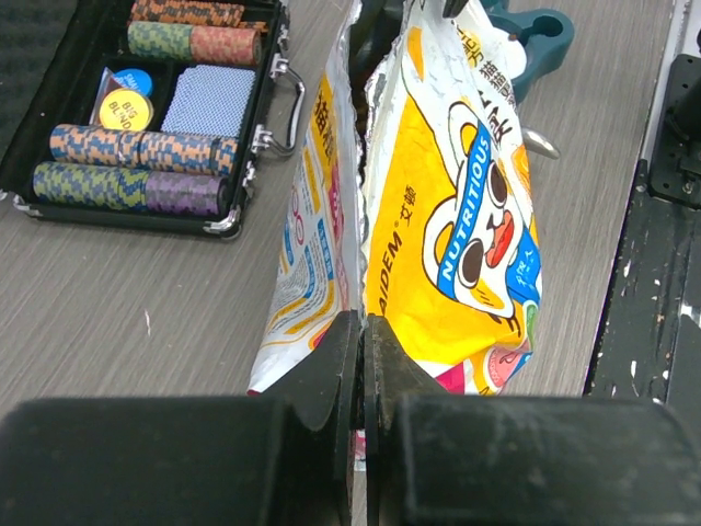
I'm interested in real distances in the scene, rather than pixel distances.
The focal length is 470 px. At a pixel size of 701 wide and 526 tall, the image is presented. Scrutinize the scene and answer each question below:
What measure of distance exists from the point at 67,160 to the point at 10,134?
0.059 meters

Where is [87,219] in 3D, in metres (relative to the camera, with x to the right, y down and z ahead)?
(-0.245, -0.040, 0.447)

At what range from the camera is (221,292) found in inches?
17.26

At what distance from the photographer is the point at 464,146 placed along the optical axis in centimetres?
22.2

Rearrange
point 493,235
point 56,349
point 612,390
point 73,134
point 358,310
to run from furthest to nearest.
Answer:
point 73,134, point 56,349, point 612,390, point 493,235, point 358,310

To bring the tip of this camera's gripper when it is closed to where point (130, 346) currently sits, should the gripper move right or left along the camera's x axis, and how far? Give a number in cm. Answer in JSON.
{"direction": "left", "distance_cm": 19.5}

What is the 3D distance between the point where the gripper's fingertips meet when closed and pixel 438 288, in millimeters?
62

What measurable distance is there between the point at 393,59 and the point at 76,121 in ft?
1.436

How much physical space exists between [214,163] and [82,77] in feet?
0.629

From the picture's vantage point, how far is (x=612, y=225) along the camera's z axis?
1.486 feet

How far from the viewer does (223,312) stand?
16.93 inches

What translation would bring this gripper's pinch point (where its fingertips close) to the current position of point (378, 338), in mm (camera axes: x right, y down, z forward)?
(5, 0, -33)

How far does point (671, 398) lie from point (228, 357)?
0.378m

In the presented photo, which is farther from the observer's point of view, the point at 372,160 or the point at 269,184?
the point at 269,184

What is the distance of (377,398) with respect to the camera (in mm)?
80

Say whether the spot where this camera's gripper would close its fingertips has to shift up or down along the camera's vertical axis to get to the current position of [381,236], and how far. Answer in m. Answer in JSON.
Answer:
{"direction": "up", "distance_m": 0.029}

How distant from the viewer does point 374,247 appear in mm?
169

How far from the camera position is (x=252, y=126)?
46.9 cm

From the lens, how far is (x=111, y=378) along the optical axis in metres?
0.410

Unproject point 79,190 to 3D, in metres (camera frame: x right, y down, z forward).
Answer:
(-0.246, -0.066, 0.436)

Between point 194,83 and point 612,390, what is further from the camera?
point 194,83

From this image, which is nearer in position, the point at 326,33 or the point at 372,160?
the point at 372,160

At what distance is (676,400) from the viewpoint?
0.383 m

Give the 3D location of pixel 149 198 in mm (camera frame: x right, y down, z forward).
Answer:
(-181, -58, 432)

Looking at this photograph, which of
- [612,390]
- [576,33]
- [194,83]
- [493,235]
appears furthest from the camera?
[576,33]

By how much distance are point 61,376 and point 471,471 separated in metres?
0.467

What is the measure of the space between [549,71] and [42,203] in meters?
0.545
